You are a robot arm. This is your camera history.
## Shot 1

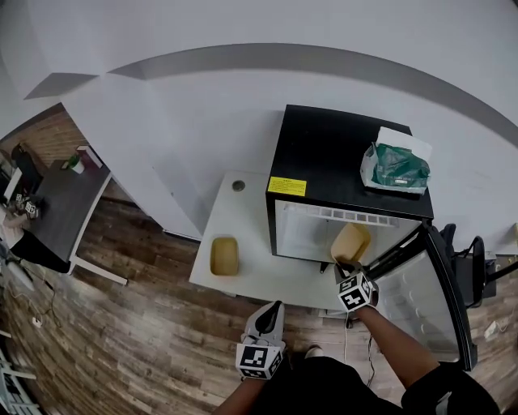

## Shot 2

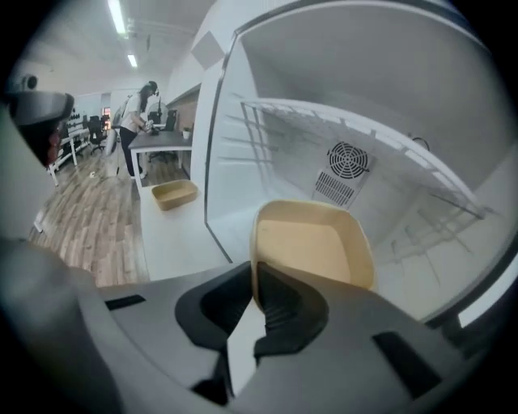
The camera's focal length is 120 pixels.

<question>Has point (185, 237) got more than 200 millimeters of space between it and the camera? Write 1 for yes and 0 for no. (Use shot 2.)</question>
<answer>1</answer>
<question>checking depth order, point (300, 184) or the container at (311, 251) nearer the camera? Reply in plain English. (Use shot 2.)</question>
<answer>When point (300, 184) and the container at (311, 251) are compared by distance to the camera, the closer is the container at (311, 251).</answer>
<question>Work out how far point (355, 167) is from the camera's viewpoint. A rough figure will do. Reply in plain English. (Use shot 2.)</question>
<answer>The distance from the camera to point (355, 167) comes out to 211 millimeters.</answer>
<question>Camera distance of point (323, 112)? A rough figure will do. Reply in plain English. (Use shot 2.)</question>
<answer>From the look of it, point (323, 112) is 106 millimeters from the camera.</answer>
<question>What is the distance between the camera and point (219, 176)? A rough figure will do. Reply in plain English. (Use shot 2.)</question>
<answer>In camera coordinates, point (219, 176) has a depth of 263 millimeters.</answer>
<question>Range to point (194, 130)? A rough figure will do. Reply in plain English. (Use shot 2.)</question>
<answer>The camera depth at point (194, 130) is 927 millimeters.</answer>
